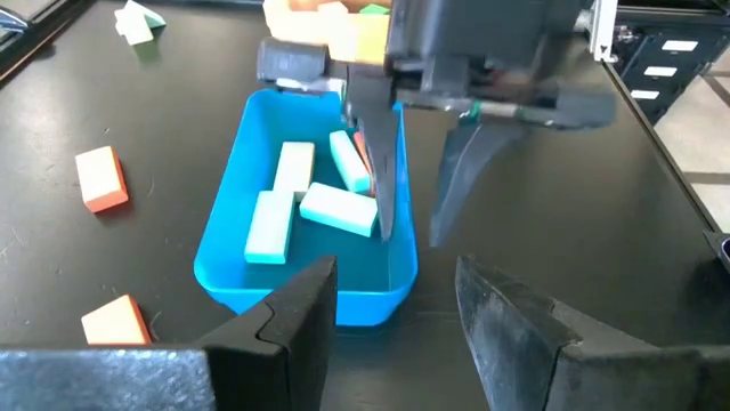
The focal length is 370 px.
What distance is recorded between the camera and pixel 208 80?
0.428 metres

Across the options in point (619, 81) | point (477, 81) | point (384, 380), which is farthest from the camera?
point (619, 81)

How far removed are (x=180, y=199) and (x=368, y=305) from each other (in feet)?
0.673

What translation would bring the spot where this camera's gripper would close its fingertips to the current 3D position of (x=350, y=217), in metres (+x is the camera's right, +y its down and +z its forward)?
(-0.023, -0.012, 0.175)

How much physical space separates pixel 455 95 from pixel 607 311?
0.204 meters

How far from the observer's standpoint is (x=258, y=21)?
51.9 centimetres

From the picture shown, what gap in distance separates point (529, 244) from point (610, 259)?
0.210ft

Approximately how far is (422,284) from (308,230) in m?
0.098

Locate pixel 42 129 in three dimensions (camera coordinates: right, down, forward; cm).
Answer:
(-32.7, -8.0, 36.9)

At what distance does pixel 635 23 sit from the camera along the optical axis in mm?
543

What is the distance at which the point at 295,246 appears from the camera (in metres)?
0.285

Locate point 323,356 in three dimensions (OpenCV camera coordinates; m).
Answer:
(-0.010, 0.034, 0.084)

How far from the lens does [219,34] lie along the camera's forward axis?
492 millimetres

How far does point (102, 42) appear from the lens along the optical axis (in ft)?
1.553

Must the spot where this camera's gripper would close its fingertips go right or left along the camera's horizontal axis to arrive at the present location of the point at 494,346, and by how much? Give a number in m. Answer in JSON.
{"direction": "right", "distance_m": 0.018}

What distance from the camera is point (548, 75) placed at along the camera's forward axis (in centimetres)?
17.6

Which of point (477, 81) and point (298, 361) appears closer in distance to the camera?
point (298, 361)

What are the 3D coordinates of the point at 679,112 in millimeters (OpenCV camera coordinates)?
(1598, -493, 1874)

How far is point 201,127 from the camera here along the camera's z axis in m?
0.377

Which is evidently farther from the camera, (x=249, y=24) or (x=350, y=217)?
(x=249, y=24)

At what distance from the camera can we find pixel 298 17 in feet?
1.323

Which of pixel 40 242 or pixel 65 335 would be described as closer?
pixel 65 335

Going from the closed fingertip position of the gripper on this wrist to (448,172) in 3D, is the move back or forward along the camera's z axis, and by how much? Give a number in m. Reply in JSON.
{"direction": "forward", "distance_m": 0.085}

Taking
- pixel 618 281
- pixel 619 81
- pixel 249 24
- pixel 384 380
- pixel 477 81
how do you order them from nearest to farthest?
pixel 477 81
pixel 384 380
pixel 618 281
pixel 619 81
pixel 249 24

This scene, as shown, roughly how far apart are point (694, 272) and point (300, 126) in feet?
1.119

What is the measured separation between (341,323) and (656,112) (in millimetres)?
697

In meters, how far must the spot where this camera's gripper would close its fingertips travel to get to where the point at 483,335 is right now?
0.030
